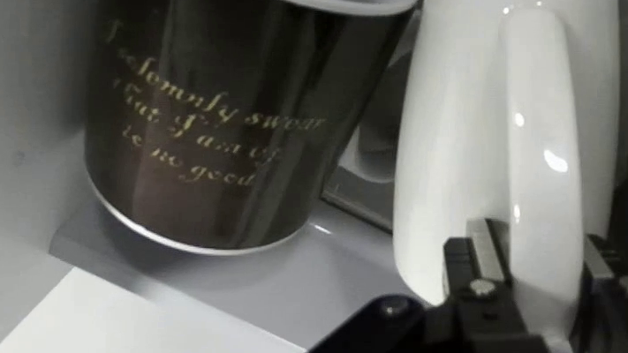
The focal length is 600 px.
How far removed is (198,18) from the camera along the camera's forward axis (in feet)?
0.51

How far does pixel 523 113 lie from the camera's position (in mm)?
136

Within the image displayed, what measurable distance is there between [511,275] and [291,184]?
8.3cm

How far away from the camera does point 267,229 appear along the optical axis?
208 mm

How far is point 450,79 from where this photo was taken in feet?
0.54

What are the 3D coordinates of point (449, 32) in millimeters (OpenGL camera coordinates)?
(37, 40, -163)

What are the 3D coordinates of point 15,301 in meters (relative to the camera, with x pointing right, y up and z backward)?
(-0.111, -0.047, -0.247)

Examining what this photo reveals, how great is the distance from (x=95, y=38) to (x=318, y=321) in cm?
14.3

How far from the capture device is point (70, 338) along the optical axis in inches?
34.14

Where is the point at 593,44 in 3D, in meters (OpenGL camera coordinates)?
(0.073, 0.035, -0.150)

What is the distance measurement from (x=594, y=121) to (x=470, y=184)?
3.8 centimetres

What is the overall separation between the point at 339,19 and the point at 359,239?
0.15 meters

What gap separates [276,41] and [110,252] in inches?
5.35

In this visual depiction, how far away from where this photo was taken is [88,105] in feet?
0.67

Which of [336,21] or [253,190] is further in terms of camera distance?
[253,190]

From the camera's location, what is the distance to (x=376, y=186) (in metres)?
0.27

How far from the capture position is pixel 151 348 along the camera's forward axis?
0.82 m

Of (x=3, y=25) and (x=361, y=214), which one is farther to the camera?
(x=361, y=214)

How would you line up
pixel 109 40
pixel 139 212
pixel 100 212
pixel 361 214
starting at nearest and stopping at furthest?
pixel 109 40 → pixel 139 212 → pixel 100 212 → pixel 361 214

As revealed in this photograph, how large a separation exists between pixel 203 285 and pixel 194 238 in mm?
58

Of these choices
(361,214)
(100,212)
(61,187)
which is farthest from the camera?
(361,214)

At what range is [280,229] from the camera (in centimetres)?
21.3

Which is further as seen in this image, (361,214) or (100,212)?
(361,214)
